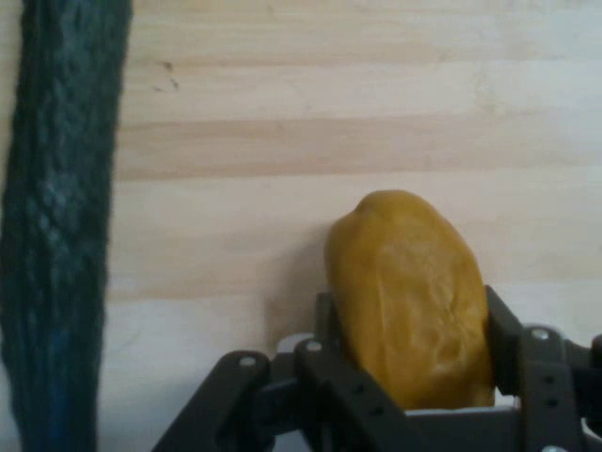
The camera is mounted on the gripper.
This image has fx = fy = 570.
The range from the camera to pixel column 419, row 300 is 16 cm.
Relative to the camera, pixel column 405, row 137 sits at a depth of 23 cm.
Pixel column 293, row 103 lies at roughly 23 cm from the camera.
